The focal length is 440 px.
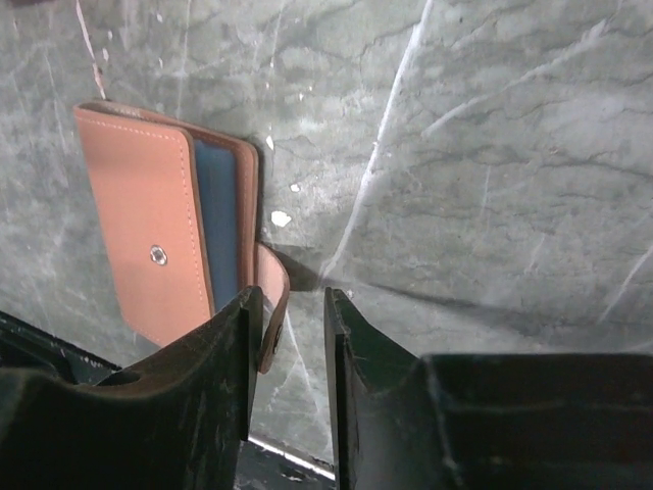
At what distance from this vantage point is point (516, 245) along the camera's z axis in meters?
0.127

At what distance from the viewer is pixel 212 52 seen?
14.7 cm

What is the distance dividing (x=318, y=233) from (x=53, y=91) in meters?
0.145

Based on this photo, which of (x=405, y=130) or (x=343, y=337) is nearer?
(x=343, y=337)

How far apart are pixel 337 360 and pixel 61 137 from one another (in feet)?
0.638

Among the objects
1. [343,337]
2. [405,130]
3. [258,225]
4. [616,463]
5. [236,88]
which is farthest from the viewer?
[258,225]

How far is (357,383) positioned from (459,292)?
3.30 inches

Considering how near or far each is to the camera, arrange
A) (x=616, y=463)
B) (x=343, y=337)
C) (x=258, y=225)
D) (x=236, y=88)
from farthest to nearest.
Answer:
(x=258, y=225) > (x=236, y=88) > (x=343, y=337) > (x=616, y=463)

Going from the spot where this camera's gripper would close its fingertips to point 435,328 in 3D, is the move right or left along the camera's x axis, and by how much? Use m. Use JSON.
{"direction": "right", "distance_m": 0.049}

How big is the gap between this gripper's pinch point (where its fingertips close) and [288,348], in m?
0.056

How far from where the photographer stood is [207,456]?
74 millimetres

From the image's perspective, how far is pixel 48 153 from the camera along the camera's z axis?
0.731 feet

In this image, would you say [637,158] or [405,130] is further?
[405,130]

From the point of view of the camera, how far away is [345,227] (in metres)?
0.153

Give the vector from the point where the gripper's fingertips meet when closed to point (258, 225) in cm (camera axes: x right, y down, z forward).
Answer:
(-1.5, -2.6, 2.3)

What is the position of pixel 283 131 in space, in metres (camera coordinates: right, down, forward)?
(-0.015, -0.038, 0.148)

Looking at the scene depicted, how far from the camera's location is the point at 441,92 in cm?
11.9

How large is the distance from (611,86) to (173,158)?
121mm

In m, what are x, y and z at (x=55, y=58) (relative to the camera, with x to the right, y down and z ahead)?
(-0.118, -0.081, 0.187)

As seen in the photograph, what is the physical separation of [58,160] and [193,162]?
0.126 m

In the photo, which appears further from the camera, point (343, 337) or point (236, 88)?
point (236, 88)

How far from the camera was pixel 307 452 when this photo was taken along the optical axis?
228 millimetres

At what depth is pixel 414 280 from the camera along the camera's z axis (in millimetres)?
149

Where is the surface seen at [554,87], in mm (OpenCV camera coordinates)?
(54, -37, 106)

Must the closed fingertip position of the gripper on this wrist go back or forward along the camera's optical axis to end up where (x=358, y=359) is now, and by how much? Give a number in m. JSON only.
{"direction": "back", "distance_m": 0.066}

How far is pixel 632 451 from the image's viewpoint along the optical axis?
3.0 cm

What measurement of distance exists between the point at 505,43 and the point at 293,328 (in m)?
0.131
